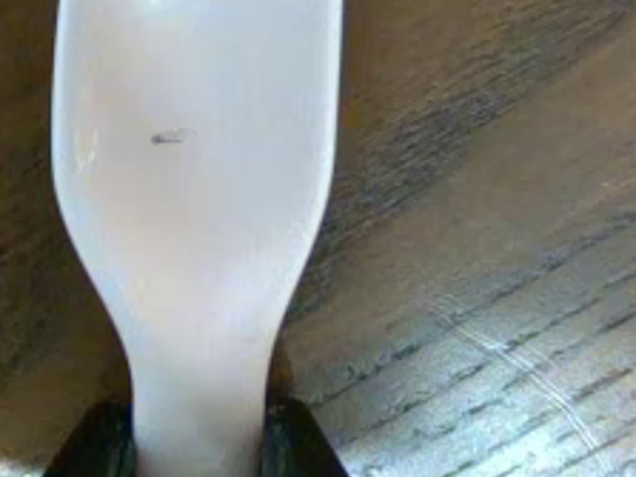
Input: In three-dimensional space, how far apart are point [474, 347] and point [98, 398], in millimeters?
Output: The distance is about 39 mm.
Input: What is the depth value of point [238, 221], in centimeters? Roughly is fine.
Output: Around 8 cm.
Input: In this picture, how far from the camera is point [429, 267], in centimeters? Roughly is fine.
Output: Roughly 9 cm.
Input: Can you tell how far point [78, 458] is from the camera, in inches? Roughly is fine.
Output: Depth: 3 in.
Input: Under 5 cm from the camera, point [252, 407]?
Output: no
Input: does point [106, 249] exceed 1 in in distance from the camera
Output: yes
